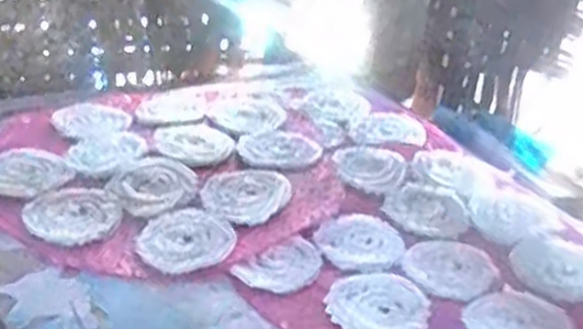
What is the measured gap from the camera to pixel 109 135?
0.875m

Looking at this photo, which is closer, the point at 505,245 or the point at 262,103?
the point at 505,245

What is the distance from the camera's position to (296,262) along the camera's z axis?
73.2 cm

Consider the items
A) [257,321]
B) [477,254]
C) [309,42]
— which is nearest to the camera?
[257,321]

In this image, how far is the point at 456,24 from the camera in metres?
1.299

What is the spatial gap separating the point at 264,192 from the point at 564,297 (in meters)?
0.272

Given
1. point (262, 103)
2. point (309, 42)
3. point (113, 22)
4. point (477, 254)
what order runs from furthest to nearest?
point (309, 42) > point (113, 22) > point (262, 103) > point (477, 254)

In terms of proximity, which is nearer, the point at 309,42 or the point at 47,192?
the point at 47,192

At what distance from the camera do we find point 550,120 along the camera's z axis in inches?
46.86

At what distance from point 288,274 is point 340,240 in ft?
0.216

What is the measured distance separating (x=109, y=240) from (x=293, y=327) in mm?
183

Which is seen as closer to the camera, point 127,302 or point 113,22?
point 127,302

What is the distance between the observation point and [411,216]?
2.612ft

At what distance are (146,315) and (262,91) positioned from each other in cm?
41.8

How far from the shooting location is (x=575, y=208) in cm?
114.3

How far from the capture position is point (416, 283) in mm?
721

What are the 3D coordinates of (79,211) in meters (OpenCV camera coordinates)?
(-0.187, 0.042, 0.757)

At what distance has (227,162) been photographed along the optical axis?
2.774 feet

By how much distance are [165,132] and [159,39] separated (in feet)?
1.289

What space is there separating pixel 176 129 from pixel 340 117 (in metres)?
0.189

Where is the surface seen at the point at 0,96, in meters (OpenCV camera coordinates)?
(-0.407, -0.095, 1.194)

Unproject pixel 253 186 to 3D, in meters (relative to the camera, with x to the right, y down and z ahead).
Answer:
(-0.036, 0.020, 0.798)

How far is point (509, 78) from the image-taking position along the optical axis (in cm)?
122.8
